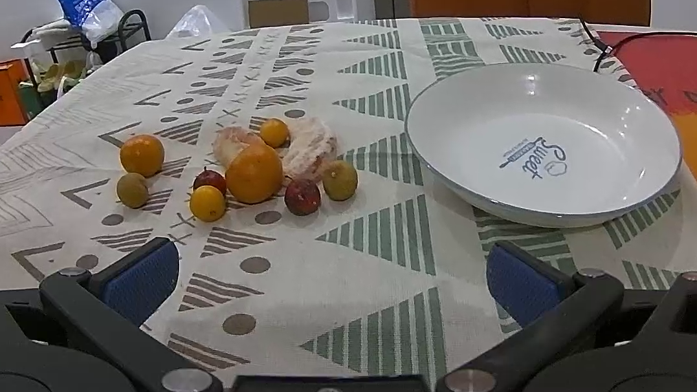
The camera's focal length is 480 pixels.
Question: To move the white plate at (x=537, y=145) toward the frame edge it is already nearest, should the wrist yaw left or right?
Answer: Left.

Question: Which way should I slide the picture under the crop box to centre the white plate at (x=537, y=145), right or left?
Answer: Left.

